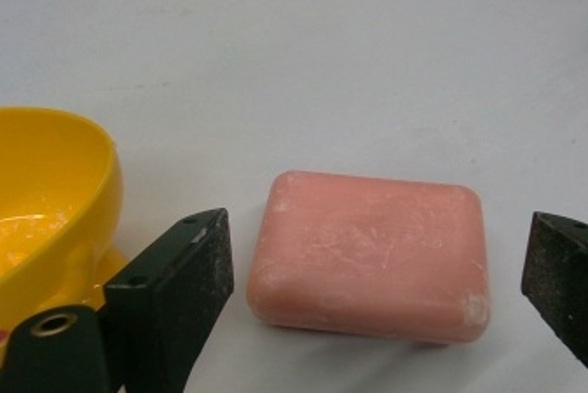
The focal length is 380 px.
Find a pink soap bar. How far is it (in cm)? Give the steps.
Position in the image: (369, 261)
Opposite edges: (257, 245), (486, 268)
Size in pixels = sqrt((486 - 257)^2 + (268 - 245)^2) = 230 px
Physical size: about 7.4 cm
Depth = focal length * physical size / size in pixels = 380 * 7.4 / 230 = 12.2 cm
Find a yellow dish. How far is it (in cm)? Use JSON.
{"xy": [46, 175], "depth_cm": 12.7}
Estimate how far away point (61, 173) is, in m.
0.126
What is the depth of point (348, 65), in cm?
21.7
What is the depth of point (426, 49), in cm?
22.7
